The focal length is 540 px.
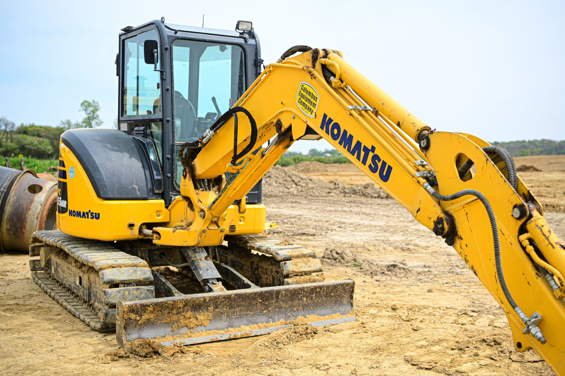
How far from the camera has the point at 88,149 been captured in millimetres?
5741

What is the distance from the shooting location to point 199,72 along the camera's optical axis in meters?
6.01

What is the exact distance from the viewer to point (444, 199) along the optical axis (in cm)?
327

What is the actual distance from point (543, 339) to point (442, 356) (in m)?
2.06

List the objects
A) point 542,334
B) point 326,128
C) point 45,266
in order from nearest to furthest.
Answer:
point 542,334
point 326,128
point 45,266

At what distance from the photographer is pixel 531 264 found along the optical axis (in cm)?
282

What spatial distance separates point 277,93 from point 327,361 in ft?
7.74

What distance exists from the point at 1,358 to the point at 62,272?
2036mm

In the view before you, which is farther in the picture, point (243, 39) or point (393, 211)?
point (393, 211)

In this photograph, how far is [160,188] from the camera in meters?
5.77

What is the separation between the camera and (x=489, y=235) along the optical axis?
3024 millimetres

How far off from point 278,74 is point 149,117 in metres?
1.86

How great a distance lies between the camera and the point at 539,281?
109 inches

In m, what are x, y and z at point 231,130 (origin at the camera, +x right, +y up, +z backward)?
(-0.48, 0.55, -5.13)

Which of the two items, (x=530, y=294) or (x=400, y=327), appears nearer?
(x=530, y=294)

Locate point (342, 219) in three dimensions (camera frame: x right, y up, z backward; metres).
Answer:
(1.61, -0.85, -14.40)

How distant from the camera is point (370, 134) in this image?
3841mm

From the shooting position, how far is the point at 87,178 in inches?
222

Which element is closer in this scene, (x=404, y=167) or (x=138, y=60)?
(x=404, y=167)

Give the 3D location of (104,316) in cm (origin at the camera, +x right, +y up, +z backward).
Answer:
(-168, -121, -511)

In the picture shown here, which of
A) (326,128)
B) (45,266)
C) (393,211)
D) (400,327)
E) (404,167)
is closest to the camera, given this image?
(404,167)

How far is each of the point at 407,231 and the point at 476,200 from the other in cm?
963

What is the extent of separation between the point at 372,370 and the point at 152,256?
3.03m
